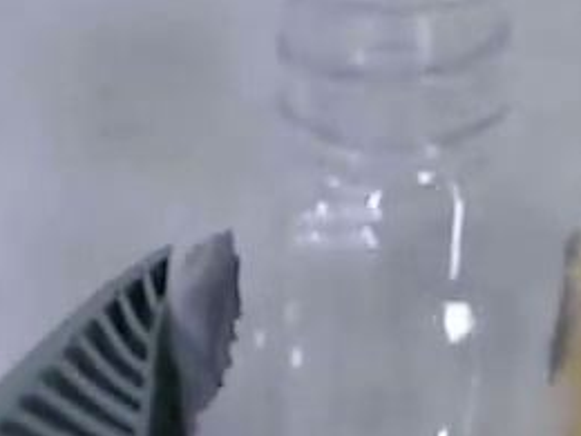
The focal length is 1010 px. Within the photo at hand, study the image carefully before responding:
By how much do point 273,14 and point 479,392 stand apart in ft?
0.20

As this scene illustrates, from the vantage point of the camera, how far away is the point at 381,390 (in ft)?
0.47

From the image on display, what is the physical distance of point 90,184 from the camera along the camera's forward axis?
0.15 metres

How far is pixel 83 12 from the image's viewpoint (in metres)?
0.14

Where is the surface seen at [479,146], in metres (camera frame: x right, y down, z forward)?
(0.026, -0.010, 0.139)

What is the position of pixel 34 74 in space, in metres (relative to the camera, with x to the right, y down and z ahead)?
(-0.035, -0.020, 0.139)

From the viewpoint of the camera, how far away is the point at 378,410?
0.14m

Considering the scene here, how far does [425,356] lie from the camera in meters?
0.14

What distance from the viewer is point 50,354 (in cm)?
11.0

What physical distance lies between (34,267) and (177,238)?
2.2 centimetres

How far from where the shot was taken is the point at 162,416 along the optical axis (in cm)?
10.8

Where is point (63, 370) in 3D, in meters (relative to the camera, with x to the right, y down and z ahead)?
(-0.023, 0.015, 0.108)

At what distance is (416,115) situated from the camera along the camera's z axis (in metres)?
0.14

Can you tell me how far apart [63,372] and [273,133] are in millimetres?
47

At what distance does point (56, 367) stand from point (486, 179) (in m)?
0.06

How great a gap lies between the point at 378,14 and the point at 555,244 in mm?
41

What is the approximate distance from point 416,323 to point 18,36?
0.07 metres

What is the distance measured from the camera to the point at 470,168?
140 millimetres
